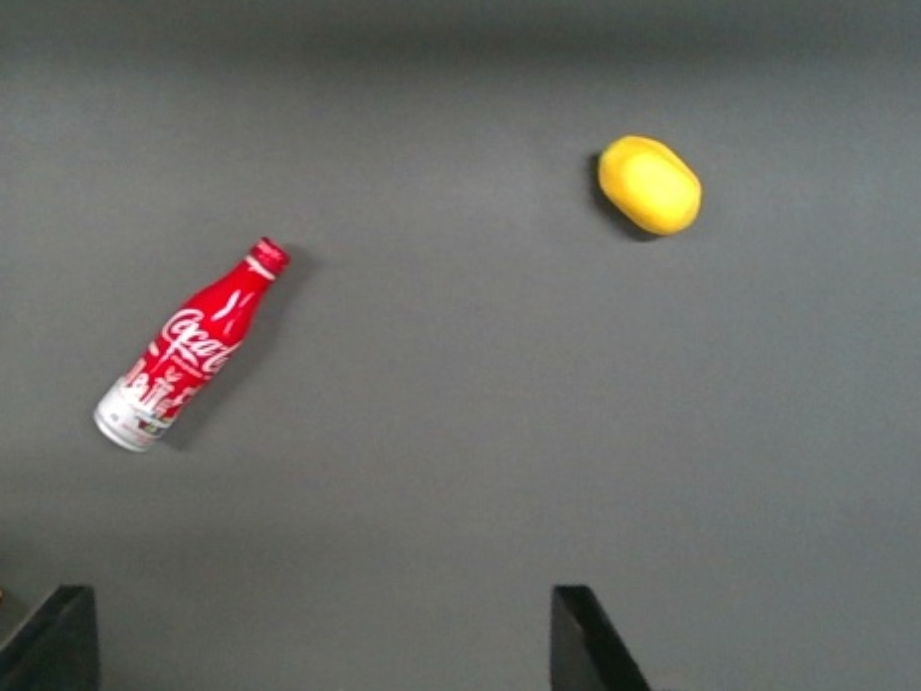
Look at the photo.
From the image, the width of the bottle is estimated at 5.2 centimeters.
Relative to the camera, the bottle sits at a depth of 56.8 centimeters.
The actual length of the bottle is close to 20.0 centimeters.
